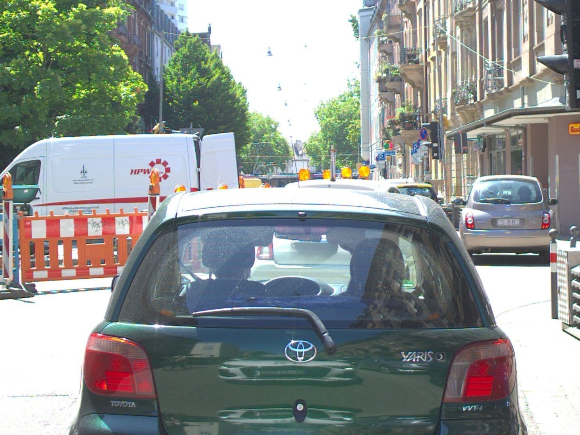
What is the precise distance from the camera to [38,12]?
40.5 m

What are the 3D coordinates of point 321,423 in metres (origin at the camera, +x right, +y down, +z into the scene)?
(0.10, 0.66, 4.41)

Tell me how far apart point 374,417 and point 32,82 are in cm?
3536

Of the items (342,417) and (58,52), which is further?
(58,52)

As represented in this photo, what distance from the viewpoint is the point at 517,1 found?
42586 millimetres

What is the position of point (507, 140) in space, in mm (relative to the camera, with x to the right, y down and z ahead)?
(7437, -2602, 46298)

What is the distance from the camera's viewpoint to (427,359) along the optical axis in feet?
14.6

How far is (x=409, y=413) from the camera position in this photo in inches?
176

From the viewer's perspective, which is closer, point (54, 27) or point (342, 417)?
point (342, 417)

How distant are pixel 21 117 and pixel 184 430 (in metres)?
35.5

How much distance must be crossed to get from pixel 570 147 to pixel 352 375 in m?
30.7

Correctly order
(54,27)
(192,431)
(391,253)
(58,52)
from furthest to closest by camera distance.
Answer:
(54,27)
(58,52)
(391,253)
(192,431)

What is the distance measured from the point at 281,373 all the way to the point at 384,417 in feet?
1.58

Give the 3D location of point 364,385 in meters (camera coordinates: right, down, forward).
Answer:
(0.24, 0.55, 4.43)

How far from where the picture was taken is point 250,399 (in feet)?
14.7

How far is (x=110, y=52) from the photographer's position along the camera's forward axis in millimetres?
40068

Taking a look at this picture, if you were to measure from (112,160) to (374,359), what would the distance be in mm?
26786

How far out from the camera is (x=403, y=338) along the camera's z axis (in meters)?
4.59

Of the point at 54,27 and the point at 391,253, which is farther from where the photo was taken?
the point at 54,27

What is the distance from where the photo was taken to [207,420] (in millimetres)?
4475

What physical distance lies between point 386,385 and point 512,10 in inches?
1668

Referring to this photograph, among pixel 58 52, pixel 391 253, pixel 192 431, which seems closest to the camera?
pixel 192 431

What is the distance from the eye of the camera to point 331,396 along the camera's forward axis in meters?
4.41
